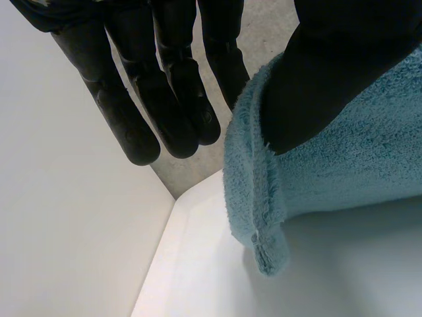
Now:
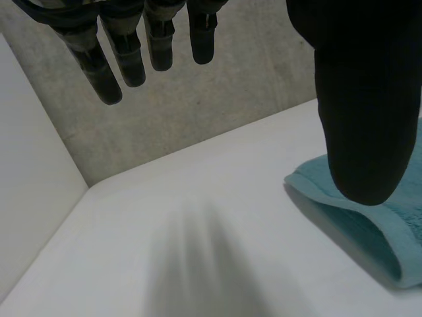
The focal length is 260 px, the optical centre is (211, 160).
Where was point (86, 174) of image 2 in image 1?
[171, 187]
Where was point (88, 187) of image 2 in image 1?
[175, 199]
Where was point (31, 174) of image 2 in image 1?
[127, 193]
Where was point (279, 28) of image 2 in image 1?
out of view
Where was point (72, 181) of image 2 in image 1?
[160, 195]
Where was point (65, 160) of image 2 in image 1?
[151, 176]
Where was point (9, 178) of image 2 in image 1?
[111, 199]
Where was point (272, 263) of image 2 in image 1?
out of view
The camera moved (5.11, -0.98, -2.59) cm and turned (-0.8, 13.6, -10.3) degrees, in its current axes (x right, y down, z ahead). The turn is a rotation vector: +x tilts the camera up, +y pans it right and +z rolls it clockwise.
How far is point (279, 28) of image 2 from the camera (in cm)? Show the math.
In image 1: out of view, so can't triangulate
Depth: about 65.2 cm
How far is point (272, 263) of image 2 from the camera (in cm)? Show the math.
In image 1: out of view, so can't triangulate
Depth: about 24.7 cm
